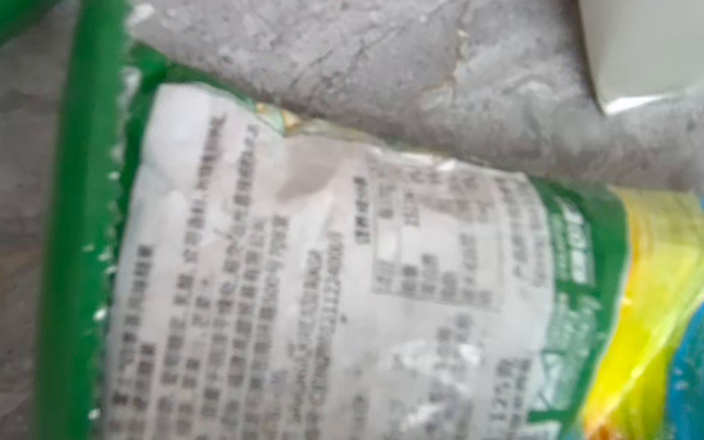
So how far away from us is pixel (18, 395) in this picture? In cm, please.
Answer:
Close to 9.0 centimeters.
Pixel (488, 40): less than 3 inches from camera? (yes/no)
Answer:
no
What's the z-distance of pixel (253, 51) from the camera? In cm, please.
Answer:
The depth is 10.0 centimeters.
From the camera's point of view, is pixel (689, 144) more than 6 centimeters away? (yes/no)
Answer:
yes
